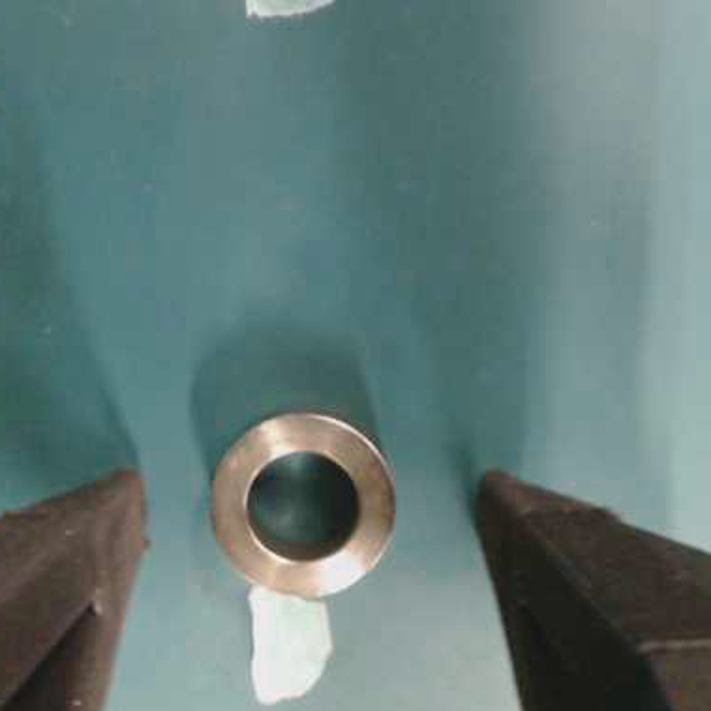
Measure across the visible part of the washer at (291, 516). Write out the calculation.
Actual size ≈ 2.4 cm
Opposite edges: (240, 568), (369, 440)
Size in the image = √((369 − 240)² + (568 − 440)²) = 182 px
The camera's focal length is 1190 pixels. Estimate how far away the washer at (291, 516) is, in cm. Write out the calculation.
Depth = focal length × actual size / size in the image = 1190 × 2.4 / 182 = 15.7 cm
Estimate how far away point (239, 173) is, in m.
0.154
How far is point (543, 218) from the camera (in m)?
0.156
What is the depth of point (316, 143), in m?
0.153
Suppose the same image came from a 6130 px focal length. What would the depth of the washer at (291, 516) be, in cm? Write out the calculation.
Depth = focal length × actual size / size in the image = 6130 × 2.4 / 182 = 80.8 cm
